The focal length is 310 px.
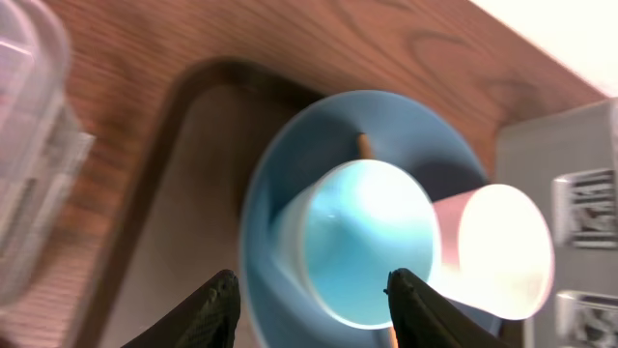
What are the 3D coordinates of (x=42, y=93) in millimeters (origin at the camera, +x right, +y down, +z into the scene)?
(-88, -27, 102)

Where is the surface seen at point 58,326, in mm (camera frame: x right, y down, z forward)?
(-131, 78, 160)

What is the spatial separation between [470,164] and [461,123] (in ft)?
0.317

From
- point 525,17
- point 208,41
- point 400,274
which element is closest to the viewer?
point 400,274

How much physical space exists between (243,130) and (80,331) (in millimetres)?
148

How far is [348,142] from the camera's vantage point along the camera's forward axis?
241 mm

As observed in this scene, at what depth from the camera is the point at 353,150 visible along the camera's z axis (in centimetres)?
24.6

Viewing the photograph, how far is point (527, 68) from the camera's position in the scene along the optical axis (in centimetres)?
39.1

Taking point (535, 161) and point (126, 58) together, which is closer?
point (126, 58)

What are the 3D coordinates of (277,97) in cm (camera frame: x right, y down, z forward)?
(-2.5, -5.8, 23.7)

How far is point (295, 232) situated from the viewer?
0.136 metres

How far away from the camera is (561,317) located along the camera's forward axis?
0.241 metres

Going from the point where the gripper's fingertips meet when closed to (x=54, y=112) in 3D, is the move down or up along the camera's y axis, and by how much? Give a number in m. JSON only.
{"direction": "up", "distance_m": 0.058}

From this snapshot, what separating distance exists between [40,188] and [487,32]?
1.430 feet

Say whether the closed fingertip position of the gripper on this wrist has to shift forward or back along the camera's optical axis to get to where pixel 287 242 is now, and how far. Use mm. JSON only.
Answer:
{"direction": "forward", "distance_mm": 55}

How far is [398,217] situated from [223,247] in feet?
0.364

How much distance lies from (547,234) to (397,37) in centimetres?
21.3

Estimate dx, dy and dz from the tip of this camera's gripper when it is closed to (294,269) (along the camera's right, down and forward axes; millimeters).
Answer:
(-7, 9, 46)

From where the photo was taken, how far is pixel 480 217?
182 mm

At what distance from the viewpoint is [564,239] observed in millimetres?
256

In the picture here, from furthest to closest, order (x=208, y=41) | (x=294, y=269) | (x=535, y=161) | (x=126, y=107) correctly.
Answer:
1. (x=535, y=161)
2. (x=208, y=41)
3. (x=126, y=107)
4. (x=294, y=269)

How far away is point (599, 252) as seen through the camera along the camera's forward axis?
0.234 m

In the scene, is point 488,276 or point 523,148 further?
point 523,148

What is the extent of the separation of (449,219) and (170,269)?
0.548 feet

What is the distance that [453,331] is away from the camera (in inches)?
2.33

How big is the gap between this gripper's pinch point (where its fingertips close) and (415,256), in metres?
0.090

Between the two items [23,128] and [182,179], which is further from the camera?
[182,179]
